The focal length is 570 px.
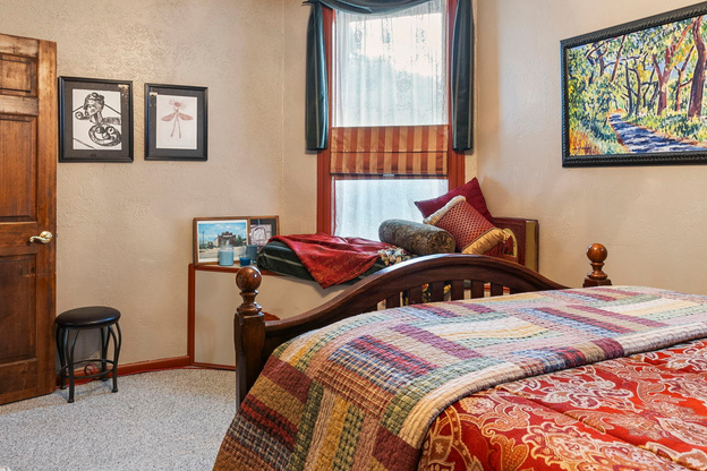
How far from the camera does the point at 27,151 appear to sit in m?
3.13

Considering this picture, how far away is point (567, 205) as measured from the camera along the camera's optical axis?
3236mm

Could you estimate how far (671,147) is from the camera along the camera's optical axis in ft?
8.82

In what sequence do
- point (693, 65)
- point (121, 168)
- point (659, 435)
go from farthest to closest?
point (121, 168)
point (693, 65)
point (659, 435)

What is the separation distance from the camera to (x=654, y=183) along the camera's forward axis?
2.80 m

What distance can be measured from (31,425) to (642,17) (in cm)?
367

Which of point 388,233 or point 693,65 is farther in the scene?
point 388,233

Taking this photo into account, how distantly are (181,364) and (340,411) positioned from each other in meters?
2.92

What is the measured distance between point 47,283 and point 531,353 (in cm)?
293

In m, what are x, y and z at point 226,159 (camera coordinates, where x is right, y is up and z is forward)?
(-0.92, 0.56, 3.97)

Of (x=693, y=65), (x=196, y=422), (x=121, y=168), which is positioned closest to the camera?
(x=693, y=65)

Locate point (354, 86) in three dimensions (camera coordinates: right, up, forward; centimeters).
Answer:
(0, 106, 394)

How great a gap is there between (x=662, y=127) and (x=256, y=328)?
215cm

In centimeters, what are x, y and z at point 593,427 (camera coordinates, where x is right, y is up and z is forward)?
(39, -31, 101)

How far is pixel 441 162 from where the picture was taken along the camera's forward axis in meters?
3.81

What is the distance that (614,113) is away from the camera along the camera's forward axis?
2921 mm

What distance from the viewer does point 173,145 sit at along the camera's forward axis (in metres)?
3.78

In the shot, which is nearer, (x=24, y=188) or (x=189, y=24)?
(x=24, y=188)

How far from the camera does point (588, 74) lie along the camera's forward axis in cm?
301

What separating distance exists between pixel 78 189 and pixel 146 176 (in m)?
0.44

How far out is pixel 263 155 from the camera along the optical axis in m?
4.11

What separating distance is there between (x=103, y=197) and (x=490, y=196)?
2.51 metres

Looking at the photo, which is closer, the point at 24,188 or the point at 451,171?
the point at 24,188
